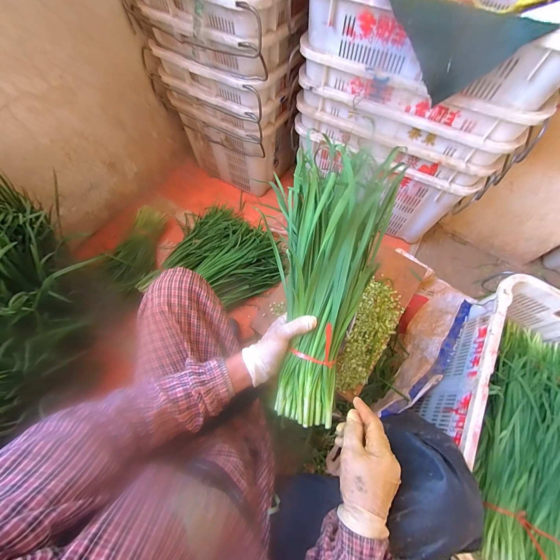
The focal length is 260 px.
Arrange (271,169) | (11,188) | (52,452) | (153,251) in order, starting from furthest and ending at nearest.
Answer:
(271,169)
(153,251)
(11,188)
(52,452)

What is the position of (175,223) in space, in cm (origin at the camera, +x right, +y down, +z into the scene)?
(-44.3, -23.9, 109.3)

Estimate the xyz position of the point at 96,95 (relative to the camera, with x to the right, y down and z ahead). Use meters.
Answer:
(-0.584, -0.586, 0.822)

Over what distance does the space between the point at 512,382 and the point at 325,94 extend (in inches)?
37.29

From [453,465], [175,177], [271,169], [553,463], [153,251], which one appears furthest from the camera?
[175,177]

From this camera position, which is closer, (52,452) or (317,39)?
(52,452)

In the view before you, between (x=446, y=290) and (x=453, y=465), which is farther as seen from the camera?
(x=446, y=290)

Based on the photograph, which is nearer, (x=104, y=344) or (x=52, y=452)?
(x=52, y=452)

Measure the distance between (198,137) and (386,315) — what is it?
3.253 ft

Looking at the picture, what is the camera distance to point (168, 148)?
1.159m

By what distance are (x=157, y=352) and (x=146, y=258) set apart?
2.078ft

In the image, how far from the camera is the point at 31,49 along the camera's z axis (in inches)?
25.62

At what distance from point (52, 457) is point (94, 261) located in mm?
767

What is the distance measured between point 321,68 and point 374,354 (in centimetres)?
81.2

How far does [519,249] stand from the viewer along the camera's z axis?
44.04 inches

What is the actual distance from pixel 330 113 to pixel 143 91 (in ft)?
2.273

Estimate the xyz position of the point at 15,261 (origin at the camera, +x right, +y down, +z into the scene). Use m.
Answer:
(-0.639, -0.044, 0.623)

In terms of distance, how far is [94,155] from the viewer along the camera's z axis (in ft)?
2.950

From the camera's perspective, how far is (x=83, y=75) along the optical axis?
0.771m

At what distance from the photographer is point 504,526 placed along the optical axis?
1.726 ft

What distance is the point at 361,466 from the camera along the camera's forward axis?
0.335 meters

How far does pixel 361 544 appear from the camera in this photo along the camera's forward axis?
29.8cm

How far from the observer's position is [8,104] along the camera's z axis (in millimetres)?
655
